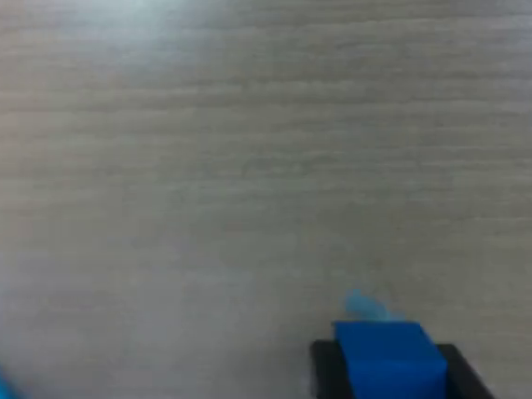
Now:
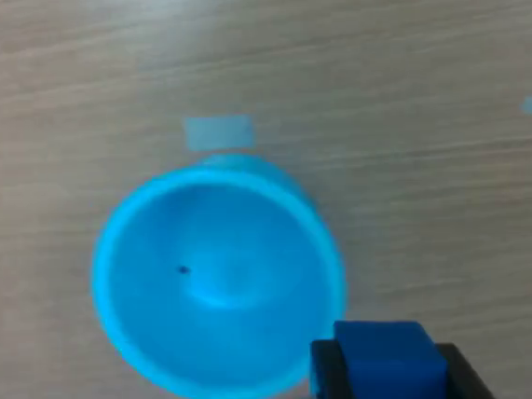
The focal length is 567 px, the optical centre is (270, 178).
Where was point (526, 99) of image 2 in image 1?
[348, 296]
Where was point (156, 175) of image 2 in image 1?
out of view
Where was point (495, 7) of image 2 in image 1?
[306, 158]
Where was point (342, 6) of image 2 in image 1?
[81, 127]
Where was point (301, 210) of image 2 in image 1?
out of view
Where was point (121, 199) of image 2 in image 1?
out of view
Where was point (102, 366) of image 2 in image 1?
out of view
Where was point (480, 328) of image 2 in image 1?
out of view
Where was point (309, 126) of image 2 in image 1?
[23, 298]
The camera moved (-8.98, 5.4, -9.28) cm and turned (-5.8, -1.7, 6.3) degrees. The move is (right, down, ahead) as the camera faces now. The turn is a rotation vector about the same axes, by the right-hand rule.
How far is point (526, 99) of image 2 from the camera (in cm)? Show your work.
Same point in image 1: (348, 296)
Lens distortion: small
Without the rotation = (348, 296) rotated by (5.8, 1.7, -6.3) degrees = (373, 228)
Parallax in x = 373 - 526 = -153 px
Pixels from centre = 373 - 270 = 103 px
Depth = (focal length * move right - pixels from centre * move ahead) / parallax = (567 * (-8.98) - 103 * (-9.28)) / (-153) = (-5091.66 - (-955.84)) / (-153) = -4135.82 / (-153) = 27.0 cm
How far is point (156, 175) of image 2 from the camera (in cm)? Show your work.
Same point in image 1: out of view, so can't triangulate
Depth by eye ≈ 29.3 cm
